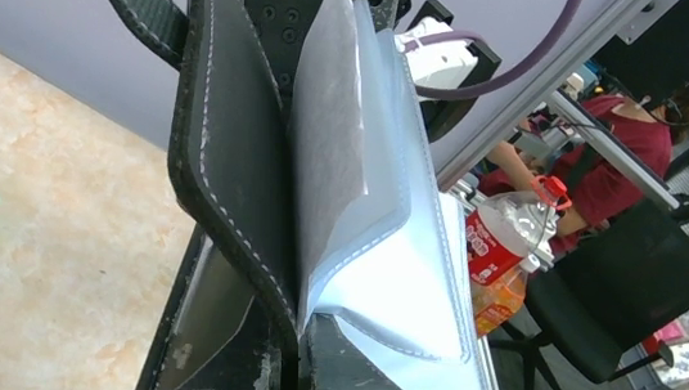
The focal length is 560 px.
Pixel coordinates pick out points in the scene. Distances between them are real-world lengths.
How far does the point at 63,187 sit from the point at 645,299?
2.705m

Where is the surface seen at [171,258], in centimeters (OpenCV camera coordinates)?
(-23.1, 8.4, 71.7)

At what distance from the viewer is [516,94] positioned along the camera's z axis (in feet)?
2.905

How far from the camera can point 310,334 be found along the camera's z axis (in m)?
0.104

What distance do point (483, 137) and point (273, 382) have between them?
0.871 metres

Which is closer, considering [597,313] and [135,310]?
[135,310]

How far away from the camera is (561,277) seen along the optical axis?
9.428 feet

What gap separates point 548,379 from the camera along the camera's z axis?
275.5cm

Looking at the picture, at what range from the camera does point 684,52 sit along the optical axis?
941 millimetres

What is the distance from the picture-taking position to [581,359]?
7.840 feet

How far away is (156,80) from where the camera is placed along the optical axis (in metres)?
0.870

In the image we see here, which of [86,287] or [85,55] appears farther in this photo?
[85,55]

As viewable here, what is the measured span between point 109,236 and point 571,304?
8.209 feet

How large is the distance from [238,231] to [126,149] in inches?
31.11

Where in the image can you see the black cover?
(239,173)

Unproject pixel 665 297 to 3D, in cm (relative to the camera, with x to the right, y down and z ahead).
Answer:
(145.8, 47.5, 264.9)

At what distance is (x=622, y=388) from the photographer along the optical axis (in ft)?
11.882

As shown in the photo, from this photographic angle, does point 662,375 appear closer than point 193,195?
No
